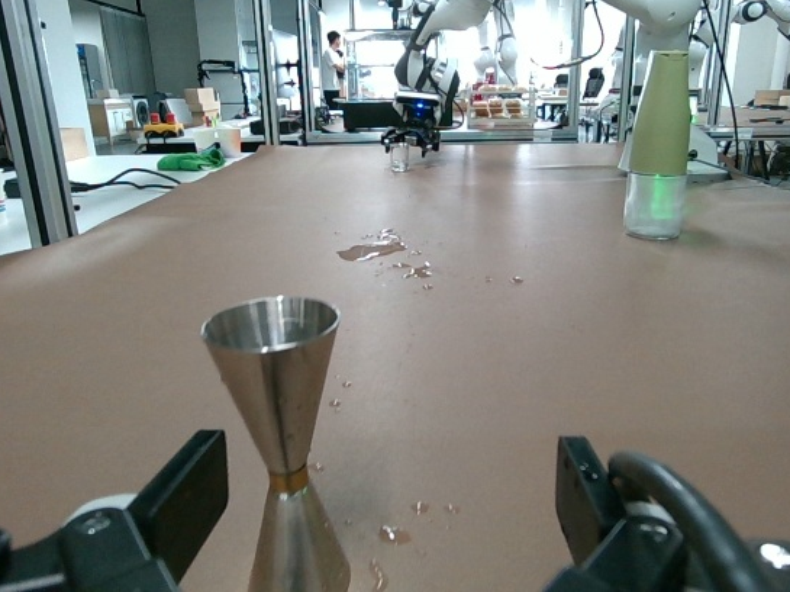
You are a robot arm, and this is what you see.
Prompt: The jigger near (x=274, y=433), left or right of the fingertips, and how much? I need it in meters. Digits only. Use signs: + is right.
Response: -0.044

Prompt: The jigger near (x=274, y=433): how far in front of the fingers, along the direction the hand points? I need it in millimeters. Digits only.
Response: 35

